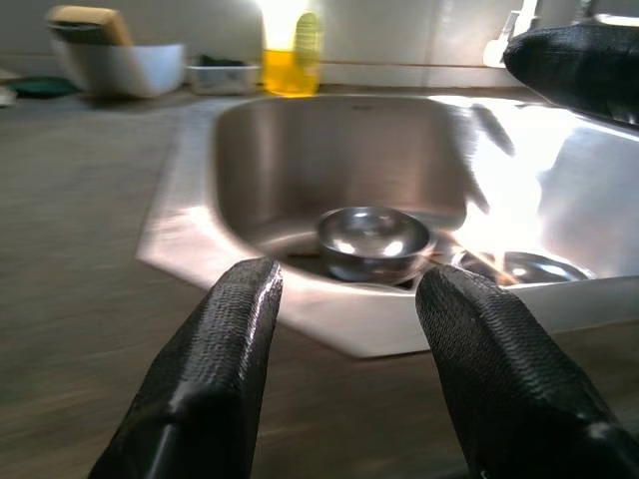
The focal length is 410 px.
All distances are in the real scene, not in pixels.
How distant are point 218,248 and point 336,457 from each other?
0.104m

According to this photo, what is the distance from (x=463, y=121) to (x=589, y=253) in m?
0.241

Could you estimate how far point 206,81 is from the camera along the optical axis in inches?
19.27

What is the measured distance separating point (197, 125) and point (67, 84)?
239 millimetres

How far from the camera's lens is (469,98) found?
0.594 meters

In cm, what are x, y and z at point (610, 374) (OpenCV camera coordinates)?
(8.6, 4.1, 12.0)

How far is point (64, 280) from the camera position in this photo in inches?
5.92

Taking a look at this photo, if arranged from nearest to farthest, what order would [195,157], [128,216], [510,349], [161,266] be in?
[510,349], [161,266], [128,216], [195,157]

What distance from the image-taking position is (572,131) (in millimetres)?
493

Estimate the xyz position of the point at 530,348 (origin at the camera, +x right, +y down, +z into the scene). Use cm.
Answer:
(3.3, 1.7, 6.4)

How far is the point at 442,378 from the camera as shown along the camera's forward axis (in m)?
0.089

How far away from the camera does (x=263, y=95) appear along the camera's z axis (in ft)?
1.698

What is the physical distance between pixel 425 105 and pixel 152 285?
527mm

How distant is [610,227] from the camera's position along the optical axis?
1.497 feet

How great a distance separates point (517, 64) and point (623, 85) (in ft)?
0.182

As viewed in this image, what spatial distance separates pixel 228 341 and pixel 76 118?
40.2 cm

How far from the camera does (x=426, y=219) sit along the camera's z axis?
2.057 feet

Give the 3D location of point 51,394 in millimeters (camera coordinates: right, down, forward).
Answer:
(-72, 41, 105)

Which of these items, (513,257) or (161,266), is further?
(513,257)

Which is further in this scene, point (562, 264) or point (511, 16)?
point (511, 16)

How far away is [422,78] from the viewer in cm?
63.0

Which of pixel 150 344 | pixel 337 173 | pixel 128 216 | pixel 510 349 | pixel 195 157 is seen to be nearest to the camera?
pixel 510 349
